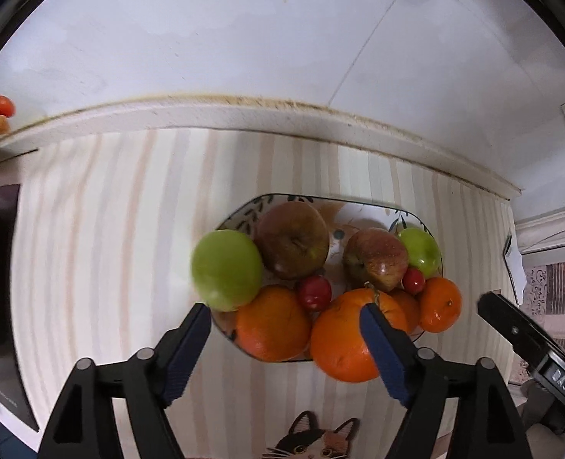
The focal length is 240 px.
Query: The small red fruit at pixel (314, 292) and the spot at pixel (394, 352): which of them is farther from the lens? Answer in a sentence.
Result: When the small red fruit at pixel (314, 292) and the spot at pixel (394, 352) are compared by camera distance, the farther is the small red fruit at pixel (314, 292).
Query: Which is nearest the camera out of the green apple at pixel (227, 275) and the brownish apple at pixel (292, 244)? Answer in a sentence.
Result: Of the two, the green apple at pixel (227, 275) and the brownish apple at pixel (292, 244), the one nearest the camera is the green apple.
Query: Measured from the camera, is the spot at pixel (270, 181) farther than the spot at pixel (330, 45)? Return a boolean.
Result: True
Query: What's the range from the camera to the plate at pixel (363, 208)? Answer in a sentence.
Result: The camera is separated from the plate at pixel (363, 208) by 244 mm.
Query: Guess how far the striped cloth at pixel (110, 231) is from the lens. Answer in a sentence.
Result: Relative to the camera, the striped cloth at pixel (110, 231) sits at a depth of 207 mm.
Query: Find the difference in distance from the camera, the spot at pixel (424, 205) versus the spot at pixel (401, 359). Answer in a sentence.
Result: The depth offset of the spot at pixel (424, 205) relative to the spot at pixel (401, 359) is 232 mm.
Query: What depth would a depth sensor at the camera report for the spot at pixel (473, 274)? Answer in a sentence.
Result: Seen from the camera, the spot at pixel (473, 274) lies at a depth of 300 mm.
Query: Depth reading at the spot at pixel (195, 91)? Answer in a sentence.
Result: The distance between the lens and the spot at pixel (195, 91) is 209 mm.
